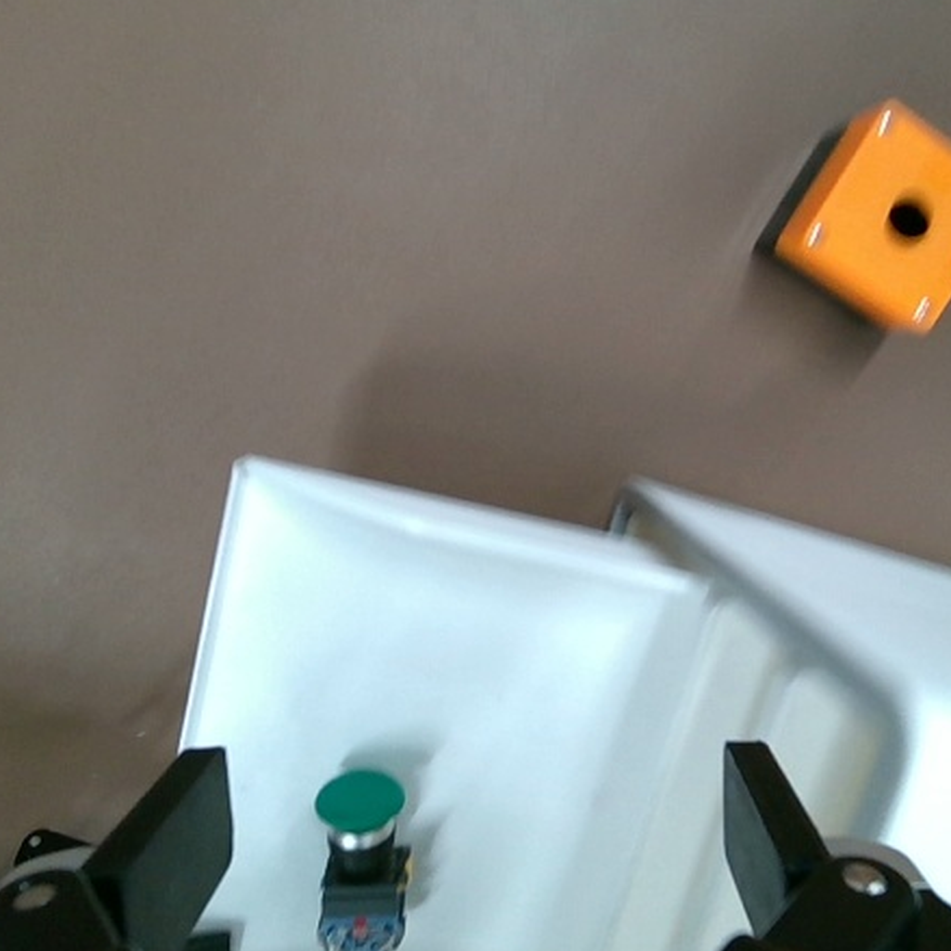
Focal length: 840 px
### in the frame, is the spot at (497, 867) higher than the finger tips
no

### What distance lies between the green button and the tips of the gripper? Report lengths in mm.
222 mm

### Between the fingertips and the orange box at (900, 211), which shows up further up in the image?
the orange box at (900, 211)

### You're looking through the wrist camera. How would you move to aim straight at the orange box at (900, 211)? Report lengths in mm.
185 mm to the right; 146 mm up

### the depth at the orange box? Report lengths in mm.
389 mm

